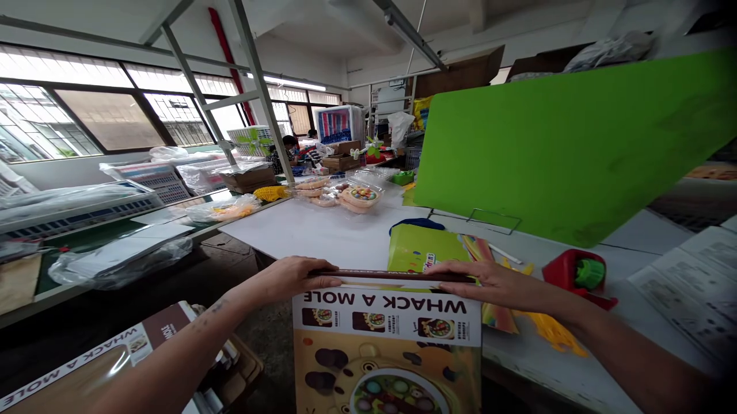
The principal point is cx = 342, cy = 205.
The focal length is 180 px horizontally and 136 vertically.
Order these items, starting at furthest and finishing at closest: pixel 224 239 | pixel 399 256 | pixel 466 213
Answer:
1. pixel 224 239
2. pixel 466 213
3. pixel 399 256

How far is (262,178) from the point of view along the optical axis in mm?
1473

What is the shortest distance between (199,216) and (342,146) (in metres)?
1.493

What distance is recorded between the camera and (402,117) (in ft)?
6.849

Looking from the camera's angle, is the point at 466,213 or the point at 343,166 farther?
the point at 343,166

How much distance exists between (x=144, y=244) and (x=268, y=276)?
86.9 cm

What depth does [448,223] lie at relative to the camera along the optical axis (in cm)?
75.9

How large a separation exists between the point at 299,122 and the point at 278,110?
90.0cm

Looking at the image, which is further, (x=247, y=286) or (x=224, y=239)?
(x=224, y=239)

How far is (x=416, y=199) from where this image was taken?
0.900m

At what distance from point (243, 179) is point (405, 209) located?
3.789 ft

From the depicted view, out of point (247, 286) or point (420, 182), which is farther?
point (420, 182)

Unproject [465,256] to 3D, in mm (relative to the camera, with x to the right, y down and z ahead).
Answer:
(388, 213, 565)

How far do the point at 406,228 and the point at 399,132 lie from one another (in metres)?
2.071

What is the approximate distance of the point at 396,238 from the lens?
2.194 feet

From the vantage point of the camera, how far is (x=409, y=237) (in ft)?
2.164

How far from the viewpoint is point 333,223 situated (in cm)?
82.4

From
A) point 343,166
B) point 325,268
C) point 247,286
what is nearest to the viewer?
point 247,286

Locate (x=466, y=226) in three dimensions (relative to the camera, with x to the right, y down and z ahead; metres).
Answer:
(0.504, 0.110, 0.731)

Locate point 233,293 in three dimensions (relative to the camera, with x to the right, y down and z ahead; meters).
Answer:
(-0.140, 0.150, 0.229)

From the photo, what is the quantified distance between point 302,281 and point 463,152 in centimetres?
74.4

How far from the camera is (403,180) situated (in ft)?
4.190

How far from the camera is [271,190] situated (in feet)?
3.798
